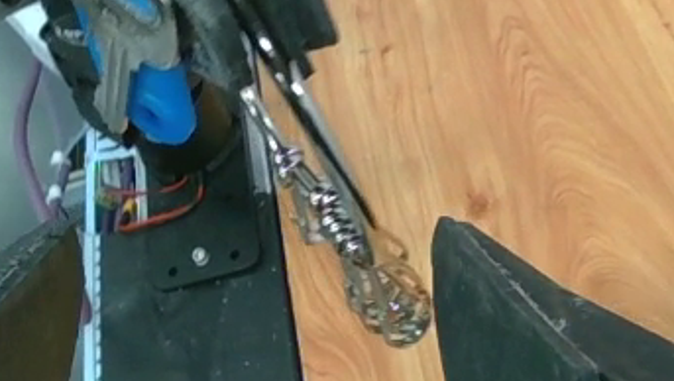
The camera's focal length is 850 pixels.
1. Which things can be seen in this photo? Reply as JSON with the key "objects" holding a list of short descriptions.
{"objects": ["shiny coiled and looped metal object", "wood-grain surface", "dark gripper fingers", "blue part", "black plate with a screw", "red-orange wires", "purple cable"]}
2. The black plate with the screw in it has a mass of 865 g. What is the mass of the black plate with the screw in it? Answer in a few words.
865 g
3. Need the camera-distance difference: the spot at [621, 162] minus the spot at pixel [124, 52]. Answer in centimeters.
33.6
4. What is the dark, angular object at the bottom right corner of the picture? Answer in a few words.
A gripper finger
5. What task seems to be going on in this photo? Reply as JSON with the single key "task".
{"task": "reaching for or handling a shiny metal object with coils and loops"}
